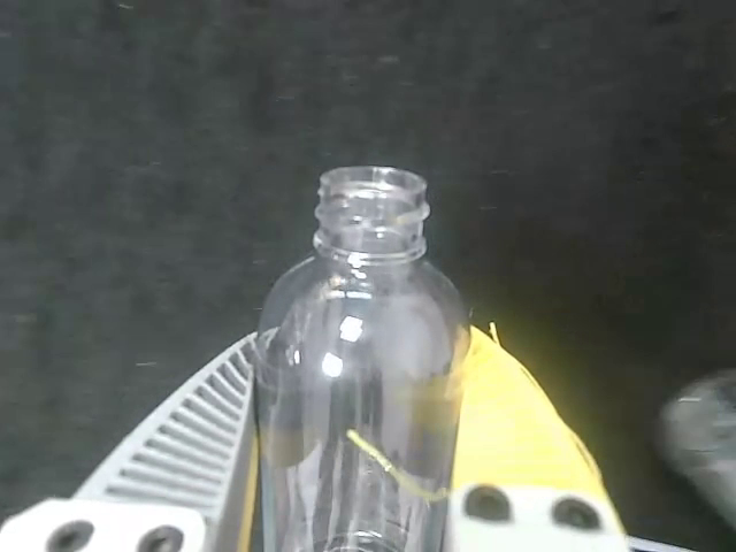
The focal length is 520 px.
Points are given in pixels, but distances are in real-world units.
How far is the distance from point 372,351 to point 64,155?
148 mm

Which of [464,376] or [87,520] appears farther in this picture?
[464,376]

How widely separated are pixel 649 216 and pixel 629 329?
3.8 cm

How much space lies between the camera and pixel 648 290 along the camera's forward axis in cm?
17.7

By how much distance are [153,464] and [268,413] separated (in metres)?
0.024

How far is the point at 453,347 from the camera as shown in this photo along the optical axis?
0.344ft

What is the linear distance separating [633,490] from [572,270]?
0.258 ft

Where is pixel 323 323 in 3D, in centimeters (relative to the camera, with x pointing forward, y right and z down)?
(10.1, -0.6, 1.1)

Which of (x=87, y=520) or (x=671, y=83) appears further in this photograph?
(x=671, y=83)

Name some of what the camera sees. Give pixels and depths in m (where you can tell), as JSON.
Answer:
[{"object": "clear held bottle", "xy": [361, 391]}, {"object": "black table cloth", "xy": [138, 173], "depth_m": 0.185}]

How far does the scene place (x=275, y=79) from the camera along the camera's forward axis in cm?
18.1

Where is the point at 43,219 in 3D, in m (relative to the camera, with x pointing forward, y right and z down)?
(0.187, -0.111, -0.018)

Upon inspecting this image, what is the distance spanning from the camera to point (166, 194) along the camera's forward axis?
185 mm

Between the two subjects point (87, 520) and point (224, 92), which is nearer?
point (87, 520)

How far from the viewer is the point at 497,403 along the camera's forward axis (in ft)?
0.337

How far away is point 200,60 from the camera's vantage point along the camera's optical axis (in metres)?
0.182

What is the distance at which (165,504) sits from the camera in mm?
79

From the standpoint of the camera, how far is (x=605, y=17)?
0.572 feet
